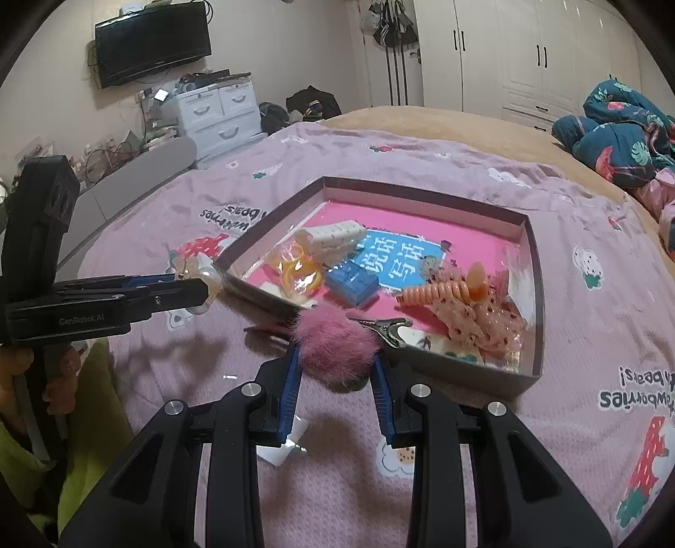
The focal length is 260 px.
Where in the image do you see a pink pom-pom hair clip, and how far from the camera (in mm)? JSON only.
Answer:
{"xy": [336, 342], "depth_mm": 103}

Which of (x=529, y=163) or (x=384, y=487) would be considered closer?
(x=384, y=487)

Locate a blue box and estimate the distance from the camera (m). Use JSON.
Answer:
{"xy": [352, 285], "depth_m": 0.223}

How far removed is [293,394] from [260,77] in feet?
8.05

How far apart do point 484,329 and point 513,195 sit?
0.32 m

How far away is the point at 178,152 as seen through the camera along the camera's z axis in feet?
3.44

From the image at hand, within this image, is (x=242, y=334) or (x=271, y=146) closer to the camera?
(x=242, y=334)

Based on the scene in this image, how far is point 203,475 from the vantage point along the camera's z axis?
112mm

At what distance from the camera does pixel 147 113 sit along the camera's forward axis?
97.3cm

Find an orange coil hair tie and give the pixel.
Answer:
[437,293]

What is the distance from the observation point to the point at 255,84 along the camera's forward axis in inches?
65.82

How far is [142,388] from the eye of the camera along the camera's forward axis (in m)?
0.18

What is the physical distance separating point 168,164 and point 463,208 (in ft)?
4.44

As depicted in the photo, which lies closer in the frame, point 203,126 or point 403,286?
point 403,286

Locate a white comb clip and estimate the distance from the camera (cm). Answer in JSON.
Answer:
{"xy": [331, 240], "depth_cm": 25.7}

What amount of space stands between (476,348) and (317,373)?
0.15m

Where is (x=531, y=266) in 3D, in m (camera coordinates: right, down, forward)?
(0.204, -0.011, 0.213)

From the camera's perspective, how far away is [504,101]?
159.5cm

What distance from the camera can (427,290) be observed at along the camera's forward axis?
205mm

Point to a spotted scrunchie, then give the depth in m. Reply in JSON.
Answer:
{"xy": [473, 321], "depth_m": 0.161}

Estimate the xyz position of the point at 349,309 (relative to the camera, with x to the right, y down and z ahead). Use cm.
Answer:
(1.3, 2.9, 23.1)

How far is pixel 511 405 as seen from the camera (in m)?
0.14

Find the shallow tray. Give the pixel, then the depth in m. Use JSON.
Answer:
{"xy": [534, 253], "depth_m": 0.214}
